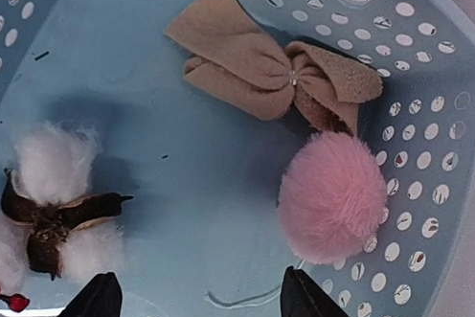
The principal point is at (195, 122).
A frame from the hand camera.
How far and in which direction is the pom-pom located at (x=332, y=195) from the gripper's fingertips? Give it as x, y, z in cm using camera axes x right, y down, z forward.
(5.6, -2.2, 3.1)
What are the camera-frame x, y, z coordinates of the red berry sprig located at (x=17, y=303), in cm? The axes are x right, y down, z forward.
(-7.8, 7.9, 11.3)
